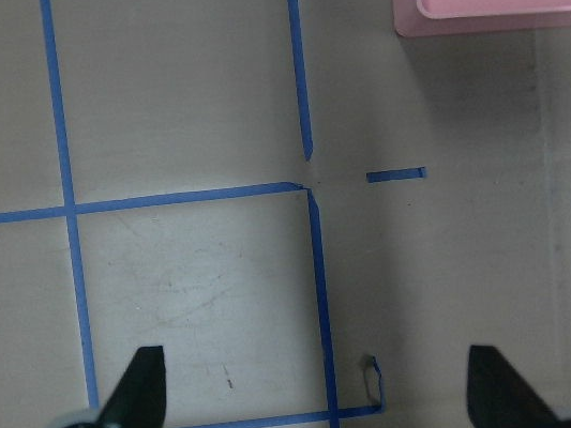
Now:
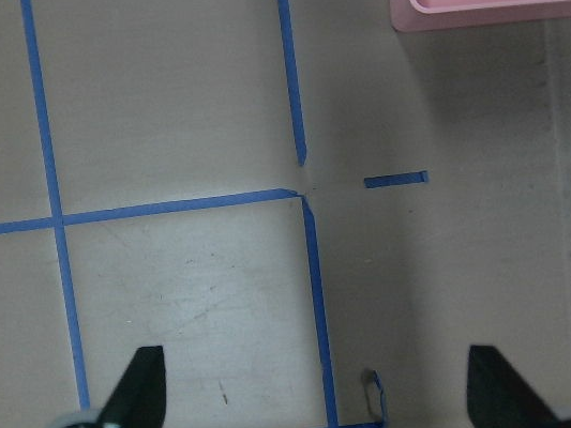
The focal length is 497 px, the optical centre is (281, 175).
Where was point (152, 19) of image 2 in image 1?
[168, 18]
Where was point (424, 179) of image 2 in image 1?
[423, 174]
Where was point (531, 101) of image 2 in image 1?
[522, 103]
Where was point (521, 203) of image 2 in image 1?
[511, 199]
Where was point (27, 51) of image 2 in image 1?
[45, 45]
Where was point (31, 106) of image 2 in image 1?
[47, 98]
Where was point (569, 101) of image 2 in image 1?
[556, 104]
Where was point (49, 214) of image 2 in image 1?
[62, 203]
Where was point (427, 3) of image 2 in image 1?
[431, 9]
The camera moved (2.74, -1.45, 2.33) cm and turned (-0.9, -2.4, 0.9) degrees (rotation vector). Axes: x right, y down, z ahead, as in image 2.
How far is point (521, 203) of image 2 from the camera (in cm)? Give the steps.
In image 1: (511, 199)
Lens distortion: small
Without the rotation = (511, 199) rotated by (0.9, 2.4, -0.9) degrees = (537, 188)
Disparity in x = 537 - 521 = 16 px
Pixels from centre = 537 - 281 = 256 px
Depth = (focal length * move right - pixels from centre * move ahead) / disparity = (497 * 2.74 - 256 * 2.33) / 16 = (1361.78 - 596.48) / 16 = 765.3 / 16 = 47.8 cm
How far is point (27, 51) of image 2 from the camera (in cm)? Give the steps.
In image 1: (45, 45)
Lens distortion: small
Without the rotation = (45, 45) rotated by (0.9, 2.4, -0.9) degrees = (67, 43)
Disparity in x = 67 - 27 = 40 px
Pixels from centre = 67 - 281 = -214 px
Depth = (focal length * move right - pixels from centre * move ahead) / disparity = (497 * 2.74 - (-214) * 2.33) / 40 = (1361.78 - (-498.62)) / 40 = 1860.4 / 40 = 46.5 cm
